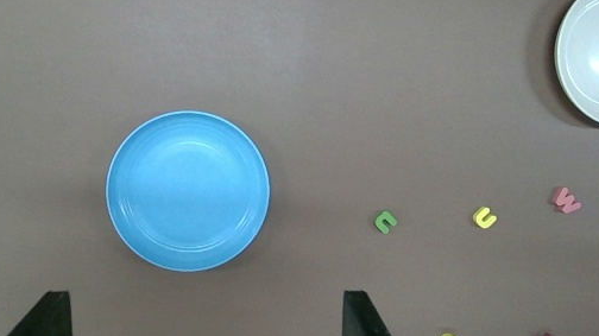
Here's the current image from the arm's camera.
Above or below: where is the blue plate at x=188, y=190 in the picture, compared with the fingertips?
above
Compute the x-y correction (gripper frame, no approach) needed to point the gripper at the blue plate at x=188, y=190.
0.052 meters left, then 0.055 meters down
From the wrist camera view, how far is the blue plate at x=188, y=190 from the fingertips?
about 0.419 meters
